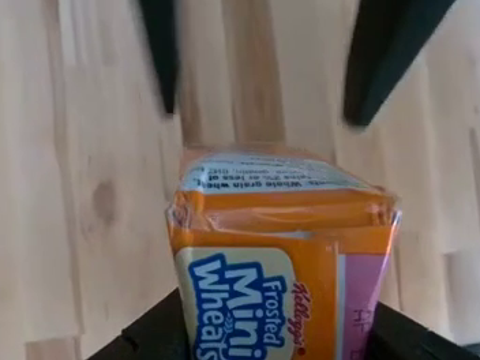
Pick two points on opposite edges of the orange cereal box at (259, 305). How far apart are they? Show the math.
Real size ≈ 3.3 cm
Endpoints: (184, 305), (374, 305)
Apparent size = 374 − 184 = 190 px
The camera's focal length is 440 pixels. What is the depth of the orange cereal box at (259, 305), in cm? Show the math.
Distance = focal length × real size / apparent size = 440 × 3.3 / 190 = 7.6 cm
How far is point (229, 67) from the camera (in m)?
0.37
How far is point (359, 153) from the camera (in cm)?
38.8
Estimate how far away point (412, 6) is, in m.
0.10
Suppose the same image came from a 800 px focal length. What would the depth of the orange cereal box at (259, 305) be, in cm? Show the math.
Distance = focal length × real size / apparent size = 800 × 3.3 / 190 = 13.9 cm
